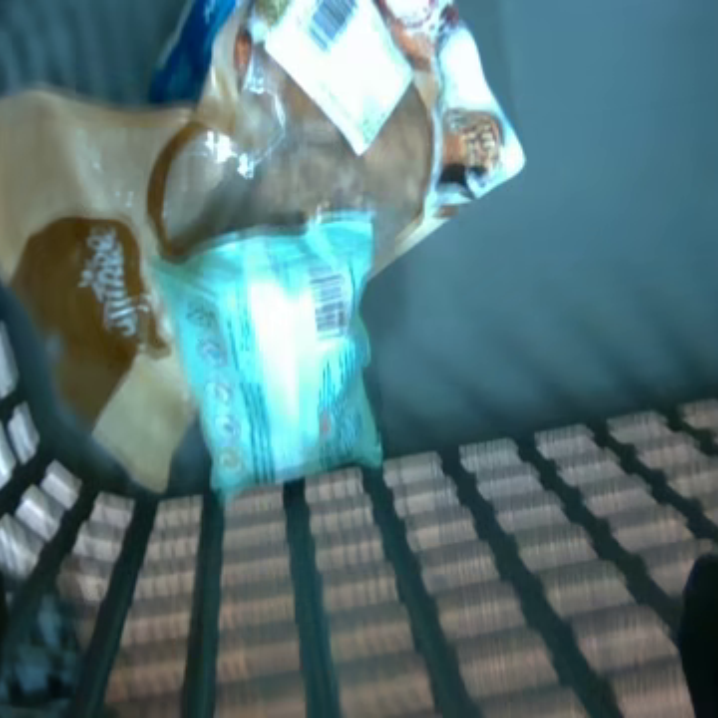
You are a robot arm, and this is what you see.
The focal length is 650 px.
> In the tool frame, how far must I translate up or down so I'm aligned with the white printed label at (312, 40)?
up 7.3 centimetres
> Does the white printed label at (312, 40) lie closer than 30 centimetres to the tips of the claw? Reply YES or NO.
YES
